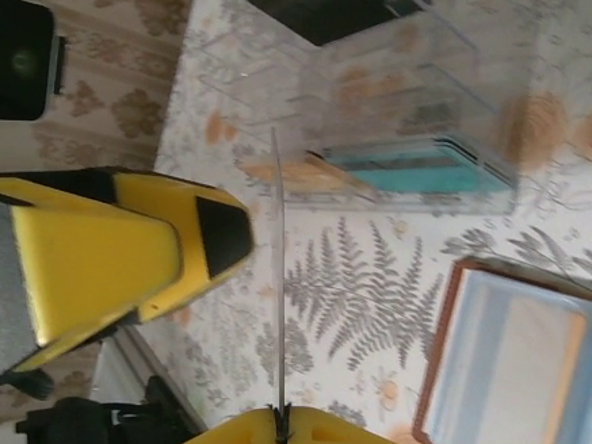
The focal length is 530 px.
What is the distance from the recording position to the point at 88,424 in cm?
44.5

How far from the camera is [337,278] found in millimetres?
374

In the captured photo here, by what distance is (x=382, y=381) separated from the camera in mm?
326

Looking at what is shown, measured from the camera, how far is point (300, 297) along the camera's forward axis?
1.330ft

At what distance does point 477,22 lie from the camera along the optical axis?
30.7 centimetres

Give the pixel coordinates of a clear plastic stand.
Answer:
(434, 45)

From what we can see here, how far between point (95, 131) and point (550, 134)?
1.951 ft

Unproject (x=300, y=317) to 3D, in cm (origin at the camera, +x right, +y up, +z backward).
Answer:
(0.3, -7.3, -40.2)

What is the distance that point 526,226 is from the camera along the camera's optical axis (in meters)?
0.267

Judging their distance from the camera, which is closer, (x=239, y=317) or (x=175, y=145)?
(x=239, y=317)

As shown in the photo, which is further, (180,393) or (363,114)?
(180,393)

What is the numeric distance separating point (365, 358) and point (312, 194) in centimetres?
13.3

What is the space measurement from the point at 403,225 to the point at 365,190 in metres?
0.043

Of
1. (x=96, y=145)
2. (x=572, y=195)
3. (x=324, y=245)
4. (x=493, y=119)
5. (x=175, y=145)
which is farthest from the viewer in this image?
(x=96, y=145)

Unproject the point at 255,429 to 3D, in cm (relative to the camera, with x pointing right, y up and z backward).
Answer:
(-0.6, -3.2, -8.1)

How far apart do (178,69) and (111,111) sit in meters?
0.112

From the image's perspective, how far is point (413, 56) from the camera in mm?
344

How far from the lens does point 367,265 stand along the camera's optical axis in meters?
0.352
